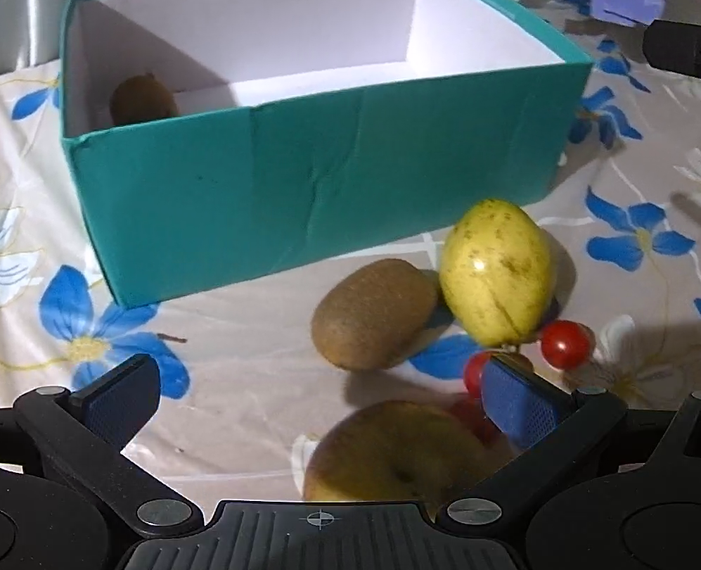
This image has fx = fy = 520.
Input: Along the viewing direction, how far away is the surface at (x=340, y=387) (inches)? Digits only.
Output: 9.6
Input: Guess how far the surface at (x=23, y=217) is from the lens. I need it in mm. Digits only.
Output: 288
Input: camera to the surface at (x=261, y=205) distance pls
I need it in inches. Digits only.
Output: 9.4
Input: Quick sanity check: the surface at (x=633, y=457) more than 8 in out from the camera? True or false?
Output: False.
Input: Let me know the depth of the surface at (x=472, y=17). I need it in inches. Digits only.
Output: 13.9
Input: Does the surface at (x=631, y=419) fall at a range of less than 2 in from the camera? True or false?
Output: False.
